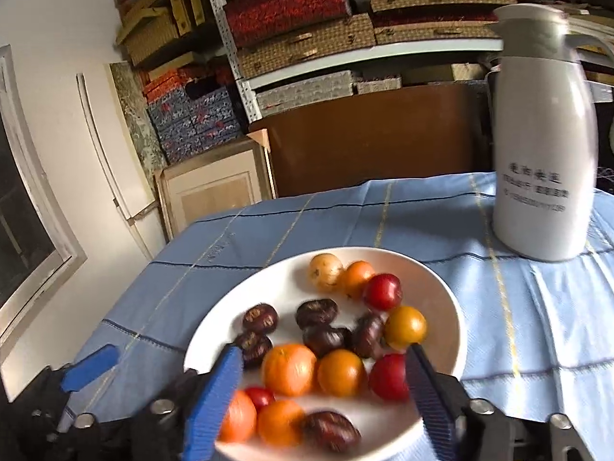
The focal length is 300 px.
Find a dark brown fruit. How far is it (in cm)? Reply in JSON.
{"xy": [320, 310], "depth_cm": 28.1}
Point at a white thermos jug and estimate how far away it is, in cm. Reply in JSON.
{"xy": [546, 126], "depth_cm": 20.9}
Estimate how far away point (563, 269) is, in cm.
26.5
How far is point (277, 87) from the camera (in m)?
1.02
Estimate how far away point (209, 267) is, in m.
0.47
